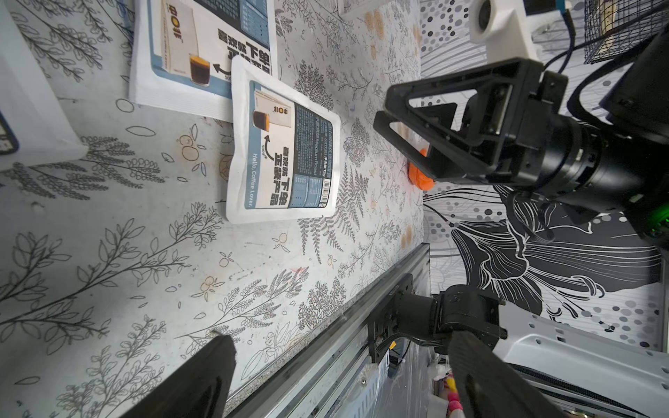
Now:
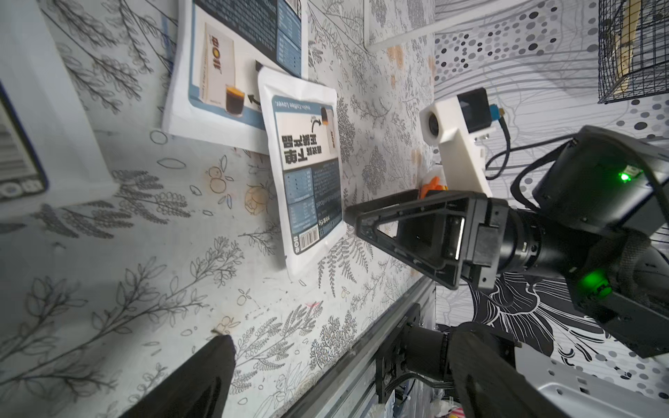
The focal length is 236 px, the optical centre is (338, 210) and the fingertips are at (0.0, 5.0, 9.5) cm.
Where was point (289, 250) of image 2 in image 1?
[269, 218]
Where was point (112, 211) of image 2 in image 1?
[85, 175]
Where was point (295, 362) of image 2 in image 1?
[284, 322]
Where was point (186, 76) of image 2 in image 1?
[147, 46]
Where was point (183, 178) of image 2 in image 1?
[154, 146]
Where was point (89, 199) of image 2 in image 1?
[60, 160]
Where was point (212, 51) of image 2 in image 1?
[170, 19]
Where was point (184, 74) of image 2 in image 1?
[144, 44]
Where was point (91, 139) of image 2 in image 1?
[55, 105]
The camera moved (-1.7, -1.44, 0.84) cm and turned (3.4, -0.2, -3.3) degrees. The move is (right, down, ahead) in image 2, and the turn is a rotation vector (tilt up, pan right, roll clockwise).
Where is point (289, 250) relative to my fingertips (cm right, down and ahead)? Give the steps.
Match in image 1: (269, 218)
Lens distortion: small
Corrected for the turn = (269, 218) rotated by (-3.4, 0.2, 3.3) degrees = (269, 228)
Parallax in y = 228 - 250 = -22 px
Pixels from centre = 228 - 210 = 18 px
Depth = (focal length * move down - pixels from centre * move ahead) / parallax = (236 * (-1.44) - 18 * 0.84) / (-22) = (-339.84 - 15.12) / (-22) = -354.96 / (-22) = 16.1 cm
Right of the camera = (x - centre x) * depth / focal length = (289 - 338) * 16.1 / 236 = -3.3 cm
Down from the camera = (y - centre y) * depth / focal length = (250 - 210) * 16.1 / 236 = 2.7 cm
Offset = (right, down, depth) - fingertips = (-3.3, 2.7, 16.1) - (0.0, 5.0, 9.5) = (-3.3, -2.3, 6.6) cm
If I closed now, would that point be between the fingertips? no
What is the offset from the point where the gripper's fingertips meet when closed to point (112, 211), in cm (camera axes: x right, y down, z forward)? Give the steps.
Match in image 1: (85, 175)
Lens distortion: small
Corrected for the turn = (85, 175) rotated by (-3.4, 0.2, 3.3) degrees = (91, 175)
Parallax in y = 175 - 211 = -36 px
Pixels from centre = 175 - 210 = -35 px
Depth = (focal length * move down - pixels from centre * move ahead) / parallax = (236 * (-1.44) - (-35) * 0.84) / (-36) = (-339.84 - (-29.4)) / (-36) = -310.44 / (-36) = 8.6 cm
Right of the camera = (x - centre x) * depth / focal length = (112 - 338) * 8.6 / 236 = -8.2 cm
Down from the camera = (y - centre y) * depth / focal length = (211 - 210) * 8.6 / 236 = 0.0 cm
Offset = (right, down, depth) - fingertips = (-8.2, 0.0, 8.6) - (0.0, 5.0, 9.5) = (-8.2, -5.0, -0.9) cm
If I closed now, would that point be between the fingertips? no
